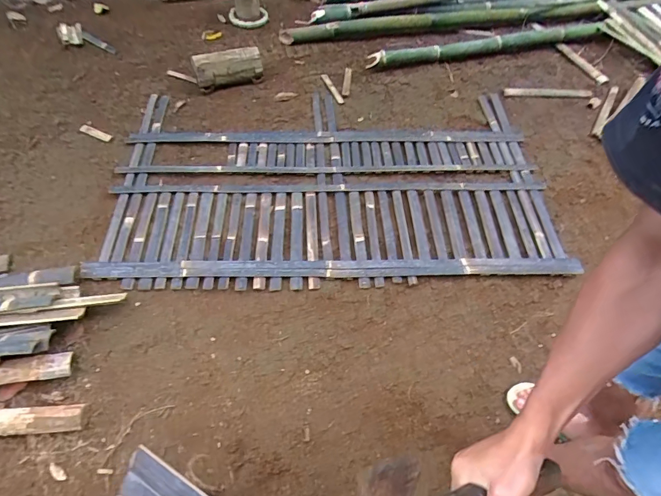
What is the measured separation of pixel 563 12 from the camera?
1852 millimetres

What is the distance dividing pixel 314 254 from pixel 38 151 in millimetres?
1170

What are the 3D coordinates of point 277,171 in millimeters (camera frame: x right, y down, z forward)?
(-191, -276, 1423)

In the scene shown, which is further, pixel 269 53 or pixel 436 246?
pixel 269 53

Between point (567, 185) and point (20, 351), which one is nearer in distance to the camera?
point (20, 351)

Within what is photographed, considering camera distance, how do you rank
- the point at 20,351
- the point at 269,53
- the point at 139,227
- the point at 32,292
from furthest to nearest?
the point at 269,53
the point at 139,227
the point at 32,292
the point at 20,351

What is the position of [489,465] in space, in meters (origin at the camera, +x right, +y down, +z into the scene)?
(0.173, 0.237, 0.430)

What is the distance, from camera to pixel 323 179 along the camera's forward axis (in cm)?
141.5

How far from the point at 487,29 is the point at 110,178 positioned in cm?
173.4

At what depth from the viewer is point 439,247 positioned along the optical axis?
4.195ft

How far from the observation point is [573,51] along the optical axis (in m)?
1.791

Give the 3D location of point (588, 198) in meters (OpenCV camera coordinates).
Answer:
(0.912, -0.175, 1.391)

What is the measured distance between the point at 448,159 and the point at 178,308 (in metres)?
1.061

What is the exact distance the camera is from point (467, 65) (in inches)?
68.32

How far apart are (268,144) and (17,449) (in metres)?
1.151

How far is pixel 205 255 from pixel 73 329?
41.6 cm

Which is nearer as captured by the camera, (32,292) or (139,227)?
(32,292)

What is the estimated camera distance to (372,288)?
119.8 centimetres

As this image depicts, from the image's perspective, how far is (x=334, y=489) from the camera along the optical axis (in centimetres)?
95.6

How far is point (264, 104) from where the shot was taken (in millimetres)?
1586

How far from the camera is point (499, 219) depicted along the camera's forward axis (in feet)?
4.352

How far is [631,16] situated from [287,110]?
1650mm

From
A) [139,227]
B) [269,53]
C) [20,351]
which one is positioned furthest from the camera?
[269,53]
